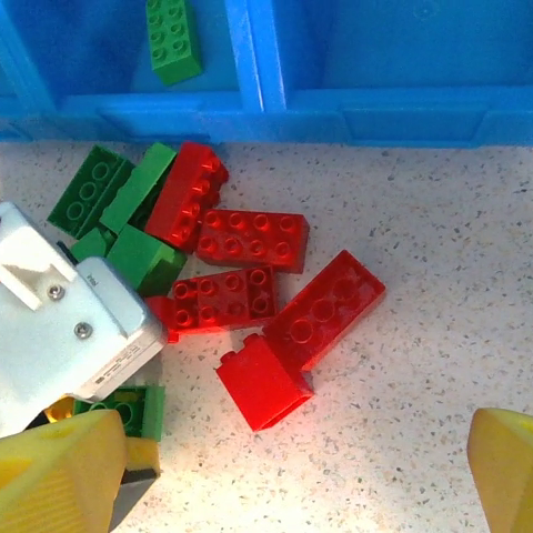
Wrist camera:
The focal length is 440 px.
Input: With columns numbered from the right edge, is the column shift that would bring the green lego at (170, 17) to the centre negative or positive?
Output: negative
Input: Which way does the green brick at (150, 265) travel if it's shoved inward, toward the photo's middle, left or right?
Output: right
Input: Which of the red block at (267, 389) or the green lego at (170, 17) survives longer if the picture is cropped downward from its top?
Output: the red block
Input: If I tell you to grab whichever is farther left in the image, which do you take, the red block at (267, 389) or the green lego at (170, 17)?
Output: the green lego
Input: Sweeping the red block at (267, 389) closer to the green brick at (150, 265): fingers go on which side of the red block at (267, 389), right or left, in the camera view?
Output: right
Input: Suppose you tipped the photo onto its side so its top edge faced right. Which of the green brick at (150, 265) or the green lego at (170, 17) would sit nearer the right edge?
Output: the green lego
